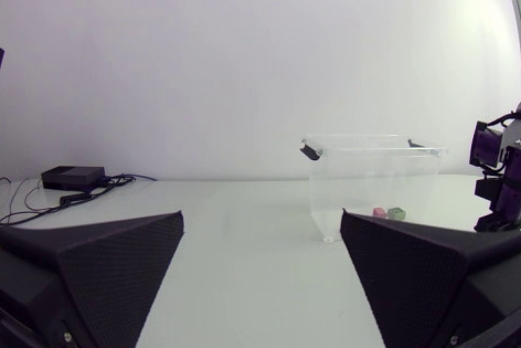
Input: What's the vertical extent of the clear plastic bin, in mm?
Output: 178
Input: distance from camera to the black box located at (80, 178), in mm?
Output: 650
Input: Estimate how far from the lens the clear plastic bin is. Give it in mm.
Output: 407
